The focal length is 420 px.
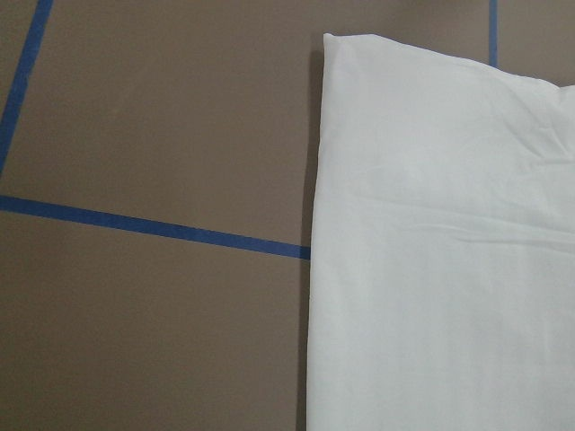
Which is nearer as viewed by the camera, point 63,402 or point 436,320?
point 63,402

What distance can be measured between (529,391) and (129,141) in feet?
1.248

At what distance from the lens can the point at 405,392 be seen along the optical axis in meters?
0.322

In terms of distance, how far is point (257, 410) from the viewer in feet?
0.960

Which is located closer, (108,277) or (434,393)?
(108,277)

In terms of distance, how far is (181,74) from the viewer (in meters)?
0.326

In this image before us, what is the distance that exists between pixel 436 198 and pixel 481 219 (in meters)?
0.047

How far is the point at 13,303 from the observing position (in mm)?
268

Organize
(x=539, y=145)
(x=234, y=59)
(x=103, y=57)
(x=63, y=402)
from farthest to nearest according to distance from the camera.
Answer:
(x=539, y=145)
(x=234, y=59)
(x=103, y=57)
(x=63, y=402)

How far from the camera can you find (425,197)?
1.188 ft

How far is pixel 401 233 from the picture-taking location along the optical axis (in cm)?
34.9

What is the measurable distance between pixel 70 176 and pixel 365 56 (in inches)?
10.12

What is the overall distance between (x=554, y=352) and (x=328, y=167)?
25.7 cm

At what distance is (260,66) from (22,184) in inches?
7.81

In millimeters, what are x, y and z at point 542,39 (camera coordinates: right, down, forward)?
(268, -189, 438)

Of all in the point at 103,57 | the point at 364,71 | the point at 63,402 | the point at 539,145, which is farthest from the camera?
the point at 539,145

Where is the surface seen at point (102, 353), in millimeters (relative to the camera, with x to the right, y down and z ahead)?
(-122, 89, 275)

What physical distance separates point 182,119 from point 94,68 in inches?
2.88

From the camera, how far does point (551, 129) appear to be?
0.408 metres

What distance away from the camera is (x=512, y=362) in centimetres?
35.1

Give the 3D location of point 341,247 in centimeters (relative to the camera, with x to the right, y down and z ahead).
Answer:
(4.3, 2.3, 33.1)

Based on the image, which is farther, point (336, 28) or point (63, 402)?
point (336, 28)

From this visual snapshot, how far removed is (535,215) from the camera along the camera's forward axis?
1.272 feet
